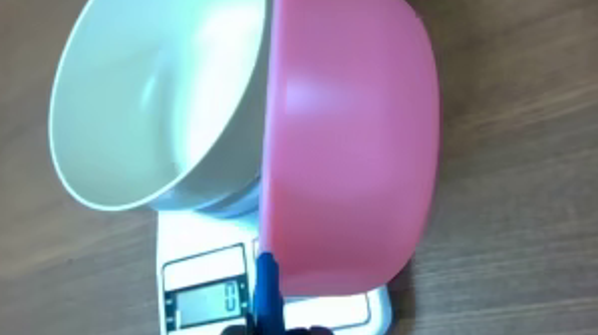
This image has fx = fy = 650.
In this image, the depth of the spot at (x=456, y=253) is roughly 32.0 cm.
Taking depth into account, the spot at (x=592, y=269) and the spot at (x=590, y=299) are 1.3 cm apart.
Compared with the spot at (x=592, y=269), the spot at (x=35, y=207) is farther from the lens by 27.6 cm.
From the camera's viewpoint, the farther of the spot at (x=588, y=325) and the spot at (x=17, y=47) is the spot at (x=17, y=47).
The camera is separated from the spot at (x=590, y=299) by 27.9 cm.
